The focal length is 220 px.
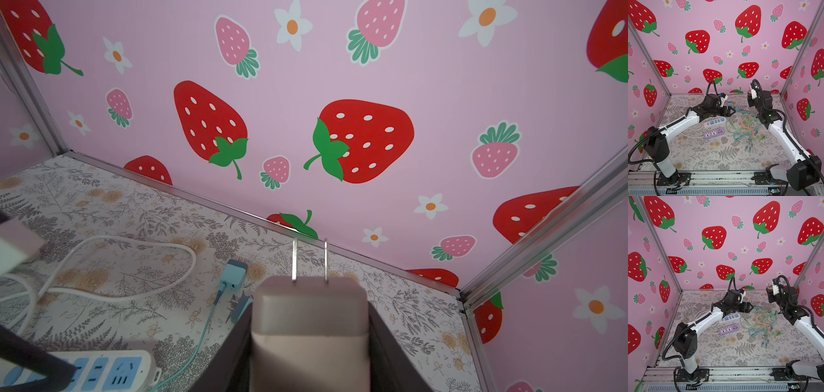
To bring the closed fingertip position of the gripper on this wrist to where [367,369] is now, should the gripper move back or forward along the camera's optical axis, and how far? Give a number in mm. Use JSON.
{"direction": "back", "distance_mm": 19}

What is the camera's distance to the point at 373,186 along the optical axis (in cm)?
47.7

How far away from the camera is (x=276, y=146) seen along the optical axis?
1.591 feet

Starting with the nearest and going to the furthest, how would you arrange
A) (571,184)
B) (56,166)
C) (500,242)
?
1. (571,184)
2. (500,242)
3. (56,166)

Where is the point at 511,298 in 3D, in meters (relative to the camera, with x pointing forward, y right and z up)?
(0.471, 0.431, -0.216)

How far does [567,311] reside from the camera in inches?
14.46

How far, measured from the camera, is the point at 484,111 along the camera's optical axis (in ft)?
1.158

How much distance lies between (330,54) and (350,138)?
5.61 inches

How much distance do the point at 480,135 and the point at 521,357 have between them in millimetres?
400

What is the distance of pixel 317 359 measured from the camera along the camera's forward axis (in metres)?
0.074

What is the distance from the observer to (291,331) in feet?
0.244

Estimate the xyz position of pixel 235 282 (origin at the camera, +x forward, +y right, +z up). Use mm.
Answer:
(427, -145, -167)

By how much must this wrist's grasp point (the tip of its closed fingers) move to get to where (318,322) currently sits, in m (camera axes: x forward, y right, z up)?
(-0.020, 0.004, 0.008)

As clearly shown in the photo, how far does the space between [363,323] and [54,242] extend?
64.2cm

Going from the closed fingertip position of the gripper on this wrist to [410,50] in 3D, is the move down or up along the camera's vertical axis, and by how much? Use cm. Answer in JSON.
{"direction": "up", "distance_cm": 25.3}

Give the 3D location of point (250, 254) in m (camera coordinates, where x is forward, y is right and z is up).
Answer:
(0.505, -0.139, -0.136)

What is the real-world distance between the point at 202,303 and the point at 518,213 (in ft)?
2.065

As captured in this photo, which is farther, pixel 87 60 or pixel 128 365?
pixel 87 60

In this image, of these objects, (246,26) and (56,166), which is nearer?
(246,26)

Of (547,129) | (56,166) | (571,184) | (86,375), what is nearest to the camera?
(86,375)

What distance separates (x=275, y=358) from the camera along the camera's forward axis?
74 millimetres

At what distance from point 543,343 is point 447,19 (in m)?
0.532

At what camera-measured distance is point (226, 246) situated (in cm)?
50.9

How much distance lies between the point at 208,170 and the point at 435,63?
1.738ft

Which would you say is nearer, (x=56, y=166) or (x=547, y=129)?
(x=547, y=129)

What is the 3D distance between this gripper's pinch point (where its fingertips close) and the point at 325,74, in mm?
378

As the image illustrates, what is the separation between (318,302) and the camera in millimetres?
76
